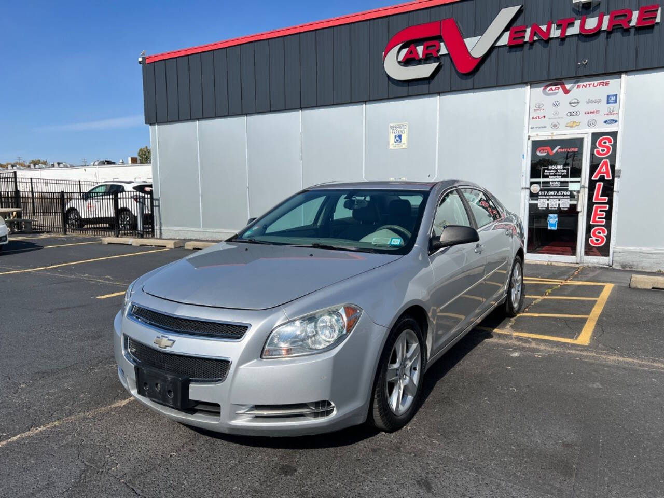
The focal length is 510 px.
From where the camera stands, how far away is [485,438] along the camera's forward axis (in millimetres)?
3148

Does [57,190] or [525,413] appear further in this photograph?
[57,190]

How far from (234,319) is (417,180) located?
270 cm

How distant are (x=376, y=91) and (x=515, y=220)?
607cm

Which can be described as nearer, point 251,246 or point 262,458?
point 262,458

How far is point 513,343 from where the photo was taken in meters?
5.03

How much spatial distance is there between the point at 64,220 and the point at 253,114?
26.8ft

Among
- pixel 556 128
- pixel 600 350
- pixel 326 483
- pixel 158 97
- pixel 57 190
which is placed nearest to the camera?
pixel 326 483

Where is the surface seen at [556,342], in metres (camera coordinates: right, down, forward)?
(2.22, 0.93, 5.05)

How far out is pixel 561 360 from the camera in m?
4.53

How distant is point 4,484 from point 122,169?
4795cm

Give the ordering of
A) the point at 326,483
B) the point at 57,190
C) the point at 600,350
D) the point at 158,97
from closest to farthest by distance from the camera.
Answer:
the point at 326,483
the point at 600,350
the point at 158,97
the point at 57,190

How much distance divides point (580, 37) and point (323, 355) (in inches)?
359

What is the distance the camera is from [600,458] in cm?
292

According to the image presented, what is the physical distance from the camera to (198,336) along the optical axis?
2719 millimetres

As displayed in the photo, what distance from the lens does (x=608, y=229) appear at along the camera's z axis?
30.8 feet

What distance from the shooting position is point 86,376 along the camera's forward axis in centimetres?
414

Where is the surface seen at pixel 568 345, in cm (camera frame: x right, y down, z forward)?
(230, 93, 496)

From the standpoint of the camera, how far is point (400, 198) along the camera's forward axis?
4199 mm

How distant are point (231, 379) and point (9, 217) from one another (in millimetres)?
19353

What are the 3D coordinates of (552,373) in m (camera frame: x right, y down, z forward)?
(1.83, 1.03, 4.23)

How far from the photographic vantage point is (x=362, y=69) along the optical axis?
11.5m
